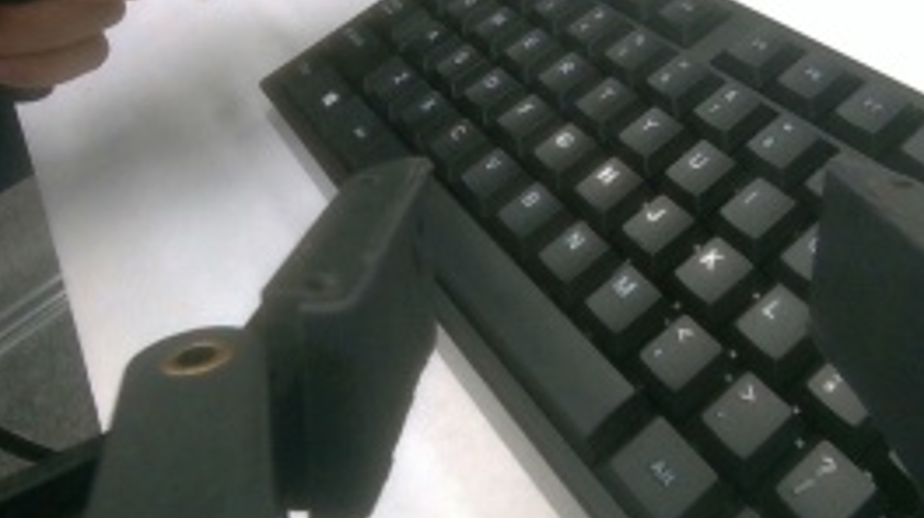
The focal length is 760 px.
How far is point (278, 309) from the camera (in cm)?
6.8
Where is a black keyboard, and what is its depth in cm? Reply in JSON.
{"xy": [631, 117], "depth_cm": 21.1}
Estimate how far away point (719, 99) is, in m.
0.203
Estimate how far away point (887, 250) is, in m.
0.083
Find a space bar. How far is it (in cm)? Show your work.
Location: (586, 397)
Edges: (492, 346), (545, 295)
Size in pixels = sqrt((545 - 492)^2 + (346 - 295)^2) = 74 px
True size: about 1.7 cm
Distance from the camera = focal length * true size / size in pixels = 760 * 1.7 / 74 = 17.5 cm
